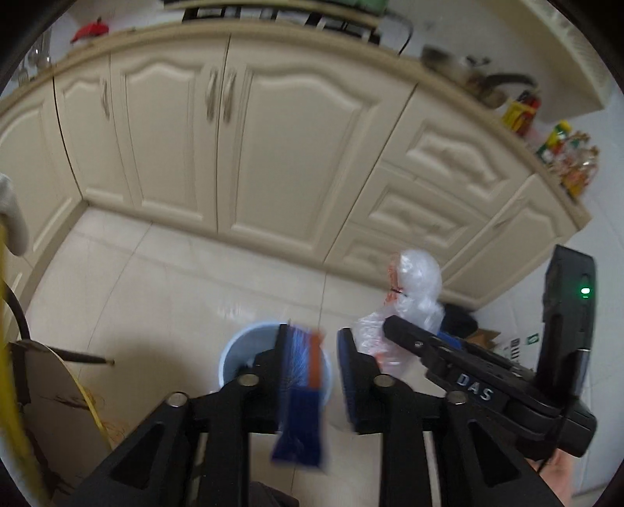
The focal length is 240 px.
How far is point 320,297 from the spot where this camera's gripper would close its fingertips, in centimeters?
72.4

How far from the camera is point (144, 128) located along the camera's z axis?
466 mm

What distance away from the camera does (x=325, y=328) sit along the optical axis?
2.624 feet

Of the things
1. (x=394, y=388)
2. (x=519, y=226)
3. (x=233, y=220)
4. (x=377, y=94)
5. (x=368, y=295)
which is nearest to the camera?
(x=394, y=388)

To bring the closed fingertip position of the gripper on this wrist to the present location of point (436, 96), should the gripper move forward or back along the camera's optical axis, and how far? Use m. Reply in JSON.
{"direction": "forward", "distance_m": 0.193}

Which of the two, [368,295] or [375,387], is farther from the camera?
[368,295]

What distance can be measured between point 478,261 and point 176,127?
0.939 metres

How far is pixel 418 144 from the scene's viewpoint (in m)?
0.420

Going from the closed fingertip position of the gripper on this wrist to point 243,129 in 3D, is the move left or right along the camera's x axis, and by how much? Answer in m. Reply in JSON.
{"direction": "left", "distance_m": 0.152}

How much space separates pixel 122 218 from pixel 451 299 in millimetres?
1372

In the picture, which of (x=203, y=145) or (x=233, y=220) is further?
(x=233, y=220)

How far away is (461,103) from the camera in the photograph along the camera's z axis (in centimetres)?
31.5

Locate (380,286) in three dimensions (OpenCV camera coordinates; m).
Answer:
(0.252, 0.086, 0.891)

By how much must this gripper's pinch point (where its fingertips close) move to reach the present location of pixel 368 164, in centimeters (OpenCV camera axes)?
(12.1, -24.7, 35.9)

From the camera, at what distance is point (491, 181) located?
42.5 centimetres

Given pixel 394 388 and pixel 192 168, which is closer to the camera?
pixel 394 388

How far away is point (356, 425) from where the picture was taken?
0.065 metres

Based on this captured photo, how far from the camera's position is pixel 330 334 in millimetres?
798

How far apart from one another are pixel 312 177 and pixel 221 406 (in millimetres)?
545

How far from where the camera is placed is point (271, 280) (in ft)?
2.723

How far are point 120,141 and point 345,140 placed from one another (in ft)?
2.176

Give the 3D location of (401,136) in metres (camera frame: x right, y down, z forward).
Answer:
(0.175, -0.251, 0.416)

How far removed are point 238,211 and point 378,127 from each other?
1.514 feet

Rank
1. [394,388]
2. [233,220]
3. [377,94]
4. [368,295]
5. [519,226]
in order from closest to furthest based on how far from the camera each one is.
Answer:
[394,388], [377,94], [519,226], [233,220], [368,295]

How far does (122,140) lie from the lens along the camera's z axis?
496 mm

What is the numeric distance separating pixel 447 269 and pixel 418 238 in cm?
18.4

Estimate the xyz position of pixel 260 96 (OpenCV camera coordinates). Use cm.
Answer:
(-10.4, -33.2, 39.8)
